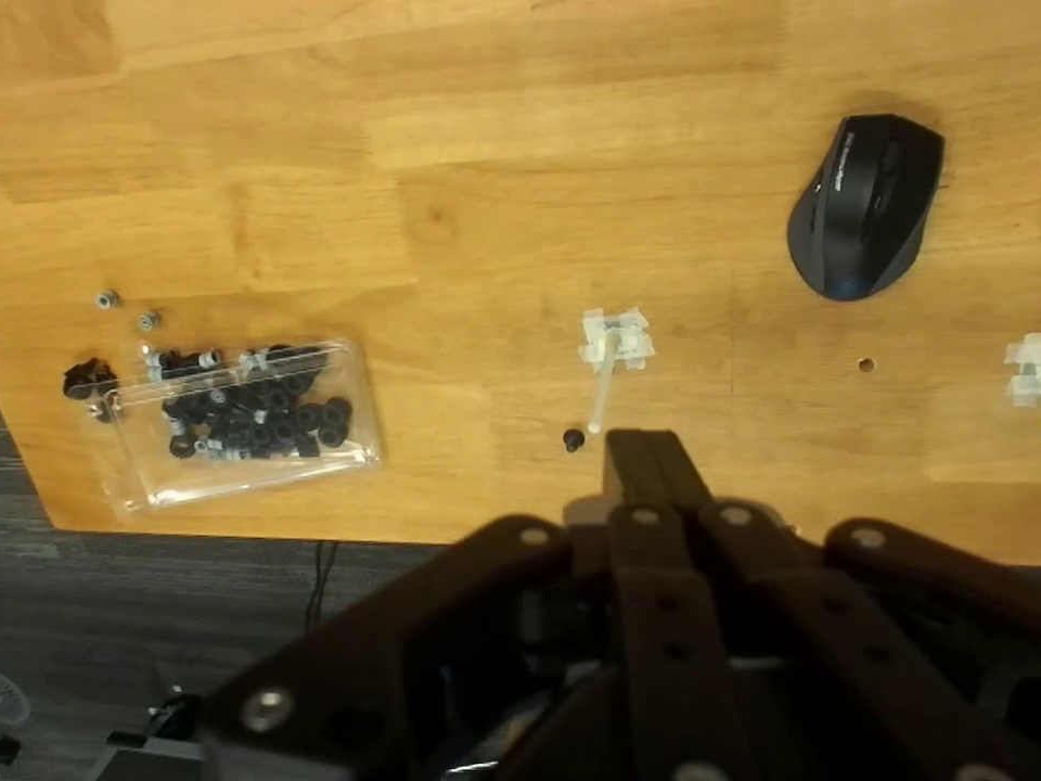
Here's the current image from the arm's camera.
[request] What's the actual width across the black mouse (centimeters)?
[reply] 6.5
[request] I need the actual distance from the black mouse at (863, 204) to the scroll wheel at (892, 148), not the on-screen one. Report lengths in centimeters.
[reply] 3.1
